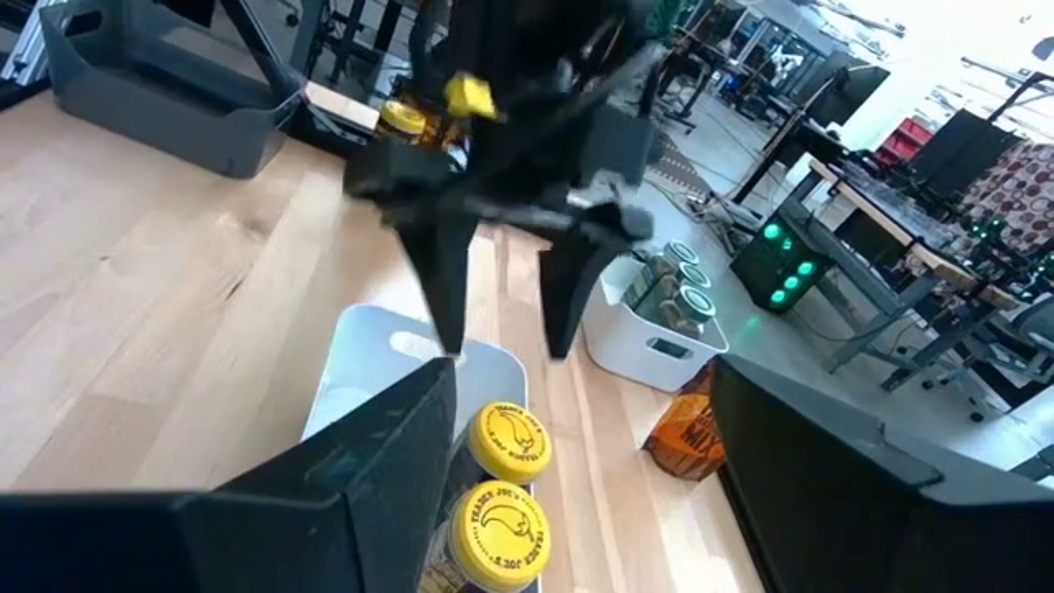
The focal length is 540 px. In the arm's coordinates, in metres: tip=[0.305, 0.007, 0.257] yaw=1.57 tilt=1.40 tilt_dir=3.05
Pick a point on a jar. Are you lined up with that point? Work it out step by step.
Jar: pixel (491, 542)
Where the gripper would land, going straight down: below the picture
Offset right in the picture ≈ 0.045 m
Offset up in the picture ≈ 0.063 m
Picture right, in the arm's axes = (cos(yaw), sin(yaw)) = (cos(1.57), sin(1.57)) = (0.001, 1.000)
Picture up, in the arm's axes = (-sin(yaw), cos(yaw)) = (-1.000, 0.001)
Move = offset right · picture right + offset up · picture up = 0.045 · (0.001, 1.000) + 0.063 · (-1.000, 0.001) = (-0.063, 0.045) m
Target = tip + move = (0.305, 0.007) + (-0.063, 0.045) = (0.242, 0.052) m
Distance to move = √((-0.063)² + 0.045²) = 0.077 m
Lined up (within 0.02 m)? 0.077 ≥ 0.02, so no
